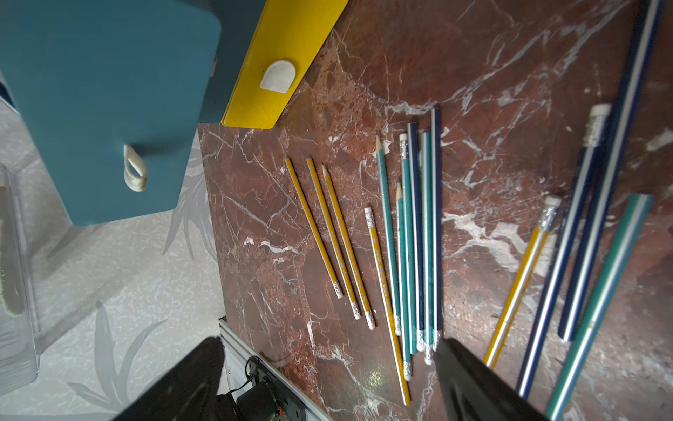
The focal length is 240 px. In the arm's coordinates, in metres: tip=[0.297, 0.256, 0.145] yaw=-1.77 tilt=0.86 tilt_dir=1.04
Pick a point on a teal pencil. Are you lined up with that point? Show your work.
Teal pencil: at (410, 255)
Spot straight below the gripper: (460, 254)
Error right in the picture ≈ -0.039 m
Error up in the picture ≈ -0.010 m
Picture right, in the arm's axes = (cos(yaw), sin(yaw)) = (cos(-1.77), sin(-1.77)) = (-0.198, -0.980)
Picture up, in the arm's axes = (-sin(yaw), cos(yaw)) = (0.980, -0.198)
Move = error right · picture right + error up · picture up = -0.039 · (-0.198, -0.980) + (-0.010) · (0.980, -0.198) = (-0.002, 0.040) m
New position = tip + move = (0.297, 0.256) + (-0.002, 0.040) = (0.295, 0.296) m
Length of the move = √((-0.002)² + 0.040²) = 0.040 m
Lined up (within 0.02 m)? 0.040 ≥ 0.02, so no
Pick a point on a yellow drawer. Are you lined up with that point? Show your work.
Yellow drawer: at (295, 25)
Spot straight below the gripper: (460, 254)
Error right in the picture ≈ -0.146 m
Error up in the picture ≈ 0.181 m
Picture right, in the arm's axes = (cos(yaw), sin(yaw)) = (cos(-1.77), sin(-1.77)) = (-0.198, -0.980)
Picture up, in the arm's axes = (-sin(yaw), cos(yaw)) = (0.980, -0.198)
Move = error right · picture right + error up · picture up = -0.146 · (-0.198, -0.980) + 0.181 · (0.980, -0.198) = (0.206, 0.107) m
New position = tip + move = (0.297, 0.256) + (0.206, 0.107) = (0.503, 0.363) m
Length of the move = √(0.206² + 0.107²) = 0.232 m
Lined up (within 0.02 m)? 0.232 ≥ 0.02, so no
